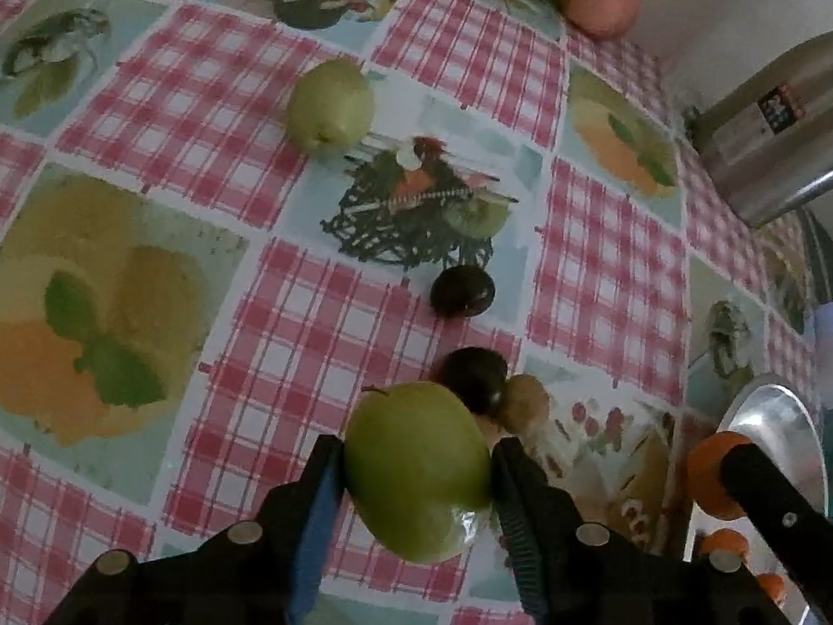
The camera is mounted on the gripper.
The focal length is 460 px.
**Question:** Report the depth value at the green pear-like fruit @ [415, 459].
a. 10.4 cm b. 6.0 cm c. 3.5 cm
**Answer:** a

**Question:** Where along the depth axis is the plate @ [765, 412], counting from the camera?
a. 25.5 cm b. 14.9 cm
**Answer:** a

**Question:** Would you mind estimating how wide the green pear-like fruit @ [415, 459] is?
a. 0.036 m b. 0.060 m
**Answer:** a

